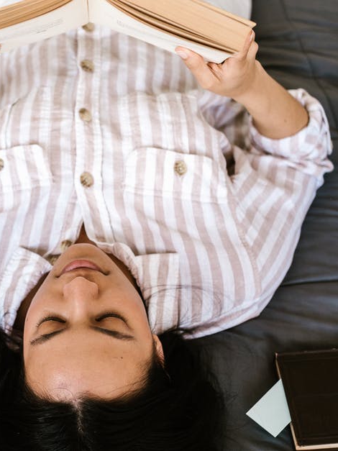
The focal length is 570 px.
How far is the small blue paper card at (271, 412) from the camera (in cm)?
92.7
